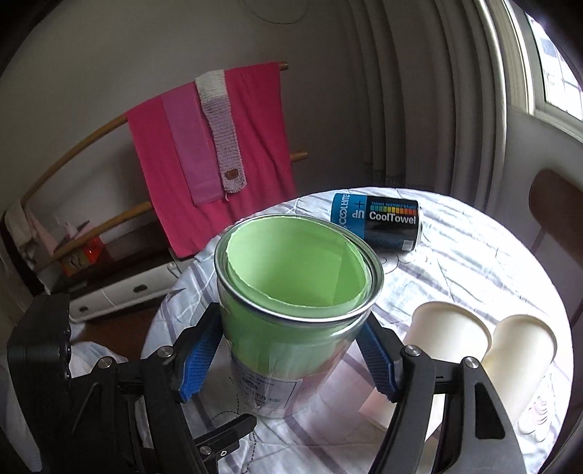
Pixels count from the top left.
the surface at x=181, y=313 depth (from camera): 24 centimetres
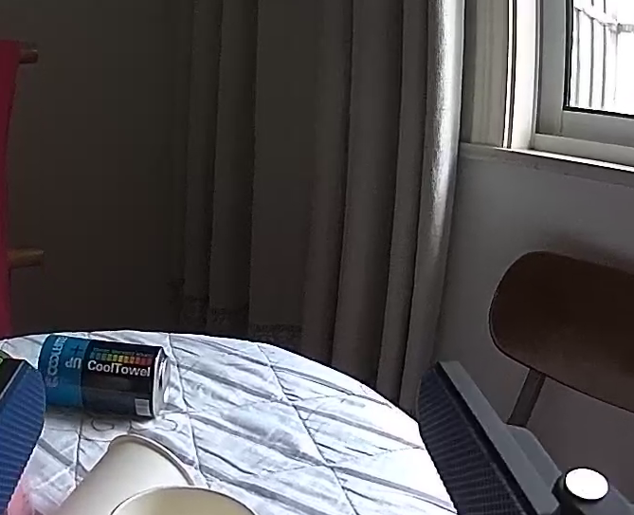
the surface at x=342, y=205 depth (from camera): 110 centimetres
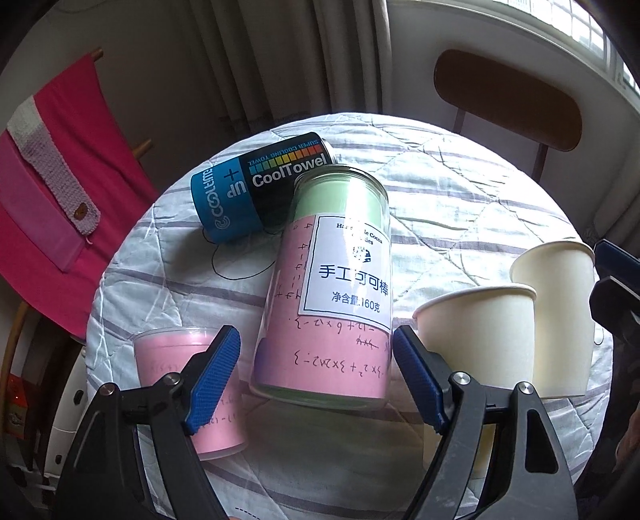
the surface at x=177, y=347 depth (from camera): 10 centimetres
